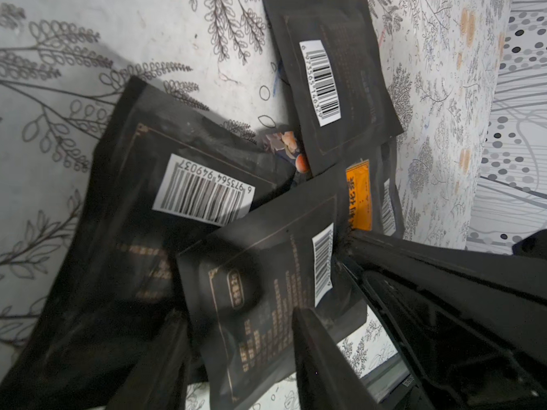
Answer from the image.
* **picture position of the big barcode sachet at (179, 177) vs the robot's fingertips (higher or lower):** Higher.
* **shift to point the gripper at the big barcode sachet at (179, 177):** Left by 0.7 inches, then up by 1.8 inches.
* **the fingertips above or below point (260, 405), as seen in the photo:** Above.
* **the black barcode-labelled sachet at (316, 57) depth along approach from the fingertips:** 2.8 inches.
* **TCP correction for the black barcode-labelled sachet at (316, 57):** Right by 1.4 inches, then up by 2.8 inches.
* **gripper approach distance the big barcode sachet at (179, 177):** 0.5 inches.
